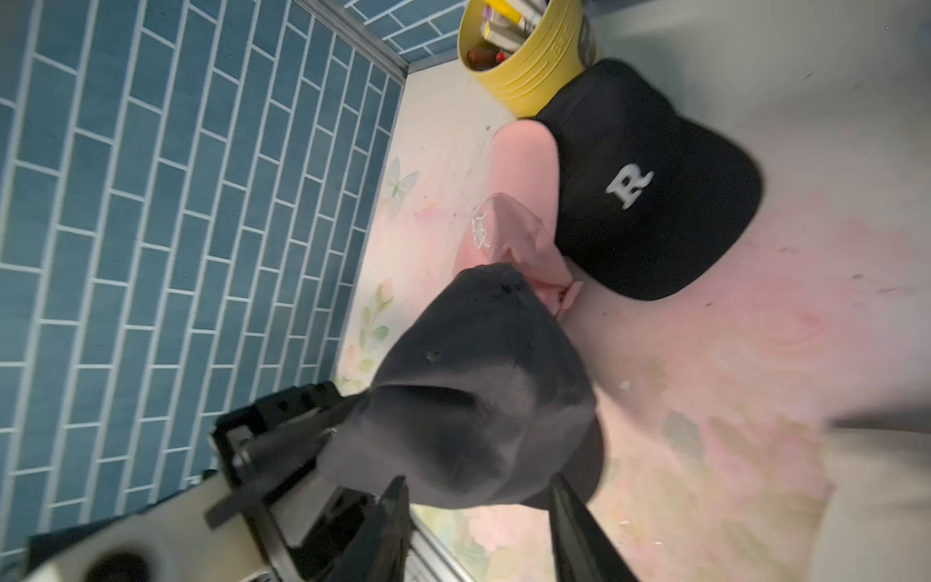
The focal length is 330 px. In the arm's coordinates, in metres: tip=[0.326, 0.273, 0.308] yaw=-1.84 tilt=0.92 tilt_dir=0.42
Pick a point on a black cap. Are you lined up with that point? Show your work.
Black cap: at (661, 188)
Spot straight below the gripper: (669, 408)
Offset right in the picture ≈ 0.019 m, after correcting for the viewing angle (in raw pixels, the point is left of the landing spot)
Offset up in the picture ≈ 0.194 m
Picture right, in the arm's axes = (cos(yaw), sin(yaw)) = (cos(-1.84), sin(-1.84)) = (-0.266, -0.964)
Picture up, in the arm's axes = (-sin(yaw), cos(yaw)) = (0.964, -0.266)
Move = offset right × picture right + offset up × picture up = 0.019 × (-0.266, -0.964) + 0.194 × (0.964, -0.266) = (0.182, -0.070) m
Target = tip + move = (0.326, 0.273) + (0.182, -0.070) = (0.508, 0.203) m
Distance to move = √(0.182² + (-0.070)²) = 0.195 m
Lined up (within 0.02 m)? 0.195 ≥ 0.02, so no
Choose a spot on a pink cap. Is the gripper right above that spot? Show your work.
Pink cap: at (512, 227)
Spot straight below the gripper: (669, 408)
Offset right in the picture ≈ -0.102 m
Offset up in the picture ≈ 0.165 m
Picture right, in the arm's axes = (cos(yaw), sin(yaw)) = (cos(-1.84), sin(-1.84)) = (-0.266, -0.964)
Picture up, in the arm's axes = (-sin(yaw), cos(yaw)) = (0.964, -0.266)
Move = offset right × picture right + offset up × picture up = -0.102 × (-0.266, -0.964) + 0.165 × (0.964, -0.266) = (0.186, 0.054) m
Target = tip + move = (0.326, 0.273) + (0.186, 0.054) = (0.512, 0.327) m
Distance to move = √(0.186² + 0.054²) = 0.194 m
Lined up (within 0.02 m)? 0.194 ≥ 0.02, so no
